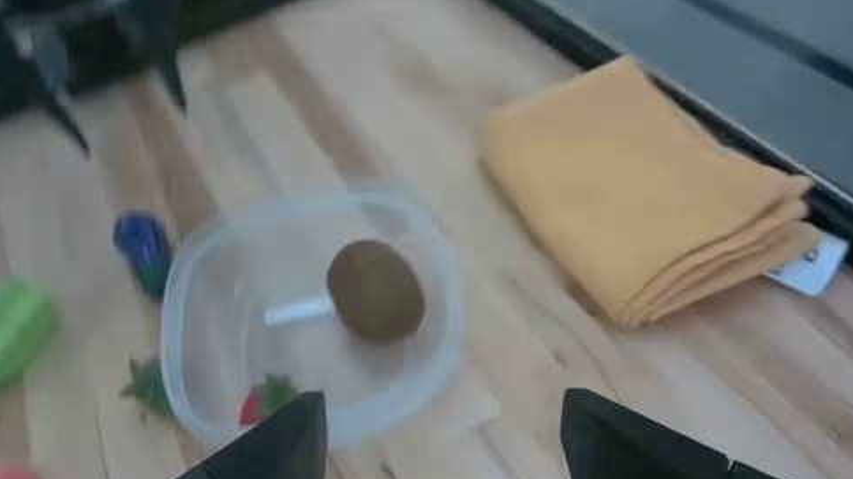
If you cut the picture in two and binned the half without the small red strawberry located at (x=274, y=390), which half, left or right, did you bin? right
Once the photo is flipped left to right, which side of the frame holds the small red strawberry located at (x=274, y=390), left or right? right
